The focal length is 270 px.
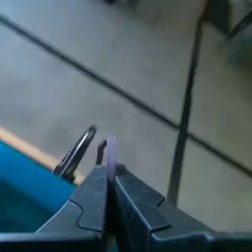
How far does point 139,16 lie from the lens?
8.806 feet

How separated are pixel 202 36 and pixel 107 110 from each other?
1.958m

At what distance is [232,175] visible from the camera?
6.488ft

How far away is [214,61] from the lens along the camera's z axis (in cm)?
290.5

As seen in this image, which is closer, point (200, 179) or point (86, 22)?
point (200, 179)

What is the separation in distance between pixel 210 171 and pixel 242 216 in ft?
1.071

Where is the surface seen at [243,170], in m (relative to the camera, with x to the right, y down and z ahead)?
(0.830, 0.319, 2.074)

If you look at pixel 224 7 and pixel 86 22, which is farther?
pixel 224 7

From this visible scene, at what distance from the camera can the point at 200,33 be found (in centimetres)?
317.7

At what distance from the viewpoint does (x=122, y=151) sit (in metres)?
1.569

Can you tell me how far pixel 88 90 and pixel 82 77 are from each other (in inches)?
4.20

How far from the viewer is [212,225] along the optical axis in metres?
1.606

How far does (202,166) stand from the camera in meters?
1.860

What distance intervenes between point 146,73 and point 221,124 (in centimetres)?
72.5

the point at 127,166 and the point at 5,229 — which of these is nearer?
the point at 5,229

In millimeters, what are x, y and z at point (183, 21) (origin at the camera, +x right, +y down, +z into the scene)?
(622, -1165, 3146)

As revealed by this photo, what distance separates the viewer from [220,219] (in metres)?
1.674
